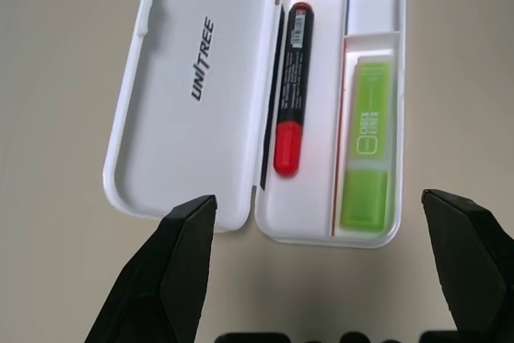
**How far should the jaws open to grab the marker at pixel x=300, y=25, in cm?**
1.6 centimeters

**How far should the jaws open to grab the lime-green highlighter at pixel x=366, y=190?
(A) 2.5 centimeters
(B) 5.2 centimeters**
A

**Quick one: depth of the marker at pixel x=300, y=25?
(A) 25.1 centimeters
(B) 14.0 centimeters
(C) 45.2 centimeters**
A

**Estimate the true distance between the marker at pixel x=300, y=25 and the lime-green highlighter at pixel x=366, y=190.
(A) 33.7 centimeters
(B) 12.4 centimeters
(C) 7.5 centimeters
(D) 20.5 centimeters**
B

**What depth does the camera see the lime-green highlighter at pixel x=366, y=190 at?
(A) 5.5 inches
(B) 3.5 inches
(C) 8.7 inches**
C

